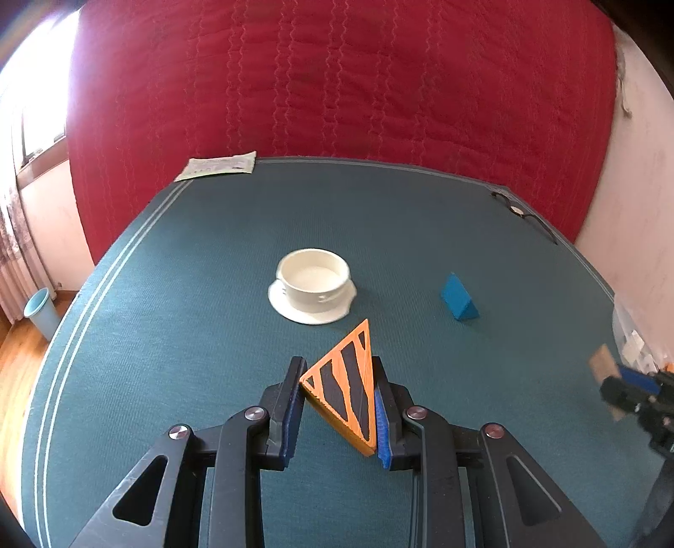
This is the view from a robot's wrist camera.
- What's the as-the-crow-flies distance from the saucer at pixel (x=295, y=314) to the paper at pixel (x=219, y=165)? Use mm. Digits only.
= 386
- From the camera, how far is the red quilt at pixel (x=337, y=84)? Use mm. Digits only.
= 395
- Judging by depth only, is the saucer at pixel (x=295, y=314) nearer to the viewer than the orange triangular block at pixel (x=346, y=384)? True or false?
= False.
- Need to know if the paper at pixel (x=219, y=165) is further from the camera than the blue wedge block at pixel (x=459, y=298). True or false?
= True.
